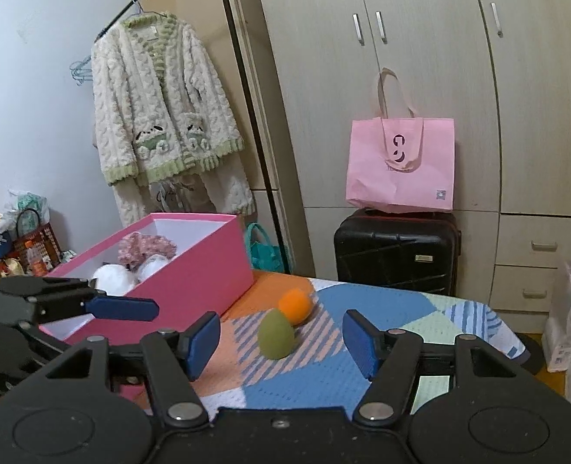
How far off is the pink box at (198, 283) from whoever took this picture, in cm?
38 centimetres.
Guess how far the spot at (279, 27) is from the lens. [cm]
95 centimetres.
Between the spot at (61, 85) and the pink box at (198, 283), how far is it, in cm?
154 centimetres.
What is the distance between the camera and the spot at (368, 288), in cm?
42 centimetres.
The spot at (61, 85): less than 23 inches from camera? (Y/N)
N.
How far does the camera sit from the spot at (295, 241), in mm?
1468 millimetres.
